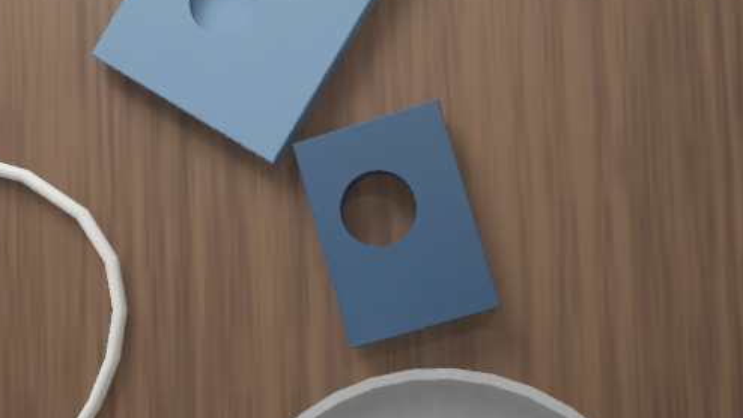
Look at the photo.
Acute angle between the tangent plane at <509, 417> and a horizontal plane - 53 degrees
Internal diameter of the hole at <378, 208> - 27 millimeters
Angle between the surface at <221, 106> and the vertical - 90 degrees
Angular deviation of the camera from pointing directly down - 7 degrees
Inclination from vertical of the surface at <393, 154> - 90 degrees
